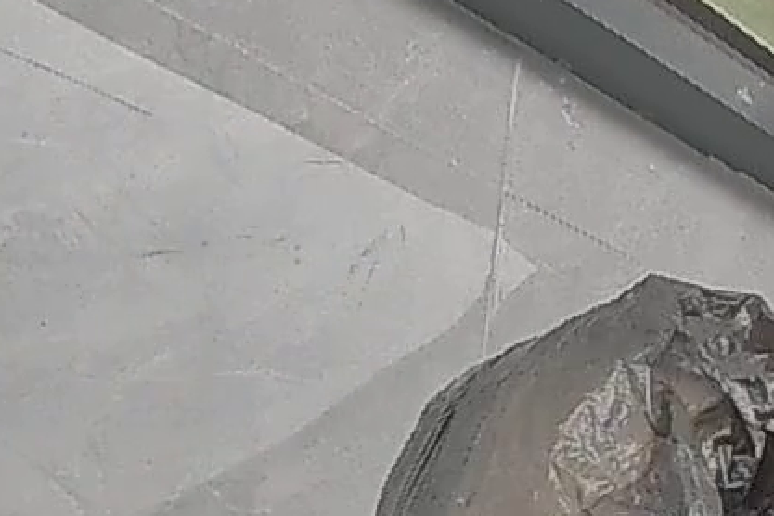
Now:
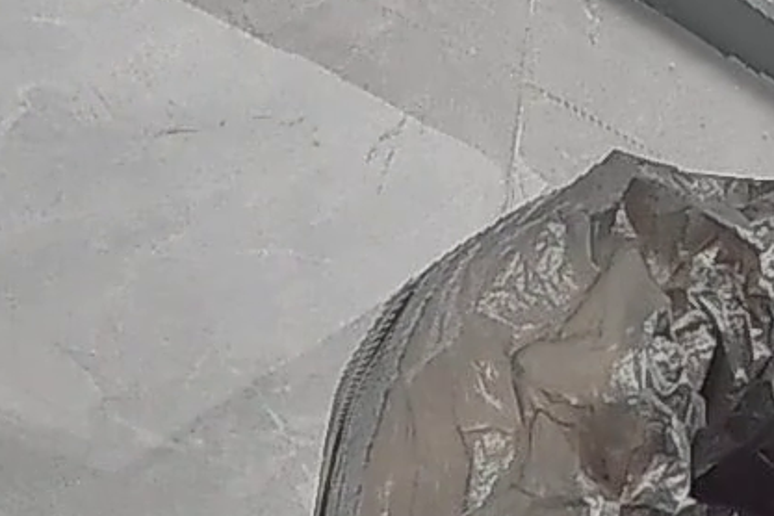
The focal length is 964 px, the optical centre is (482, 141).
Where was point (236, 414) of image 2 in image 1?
out of view
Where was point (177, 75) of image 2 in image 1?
[160, 196]
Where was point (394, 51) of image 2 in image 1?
[375, 165]
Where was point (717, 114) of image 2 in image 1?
[696, 217]
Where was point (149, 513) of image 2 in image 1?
out of view
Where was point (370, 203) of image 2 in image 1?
[350, 320]
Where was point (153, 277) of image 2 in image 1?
[136, 401]
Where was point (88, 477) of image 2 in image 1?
out of view
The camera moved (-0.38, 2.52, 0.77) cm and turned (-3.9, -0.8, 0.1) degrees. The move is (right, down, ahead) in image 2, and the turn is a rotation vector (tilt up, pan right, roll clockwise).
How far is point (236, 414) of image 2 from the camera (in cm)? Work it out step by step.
In image 1: out of view, so can't triangulate
Depth: about 35.7 cm
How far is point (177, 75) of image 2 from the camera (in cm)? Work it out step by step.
In image 1: (160, 196)
Lens distortion: too large to triangulate
Depth: about 41.1 cm
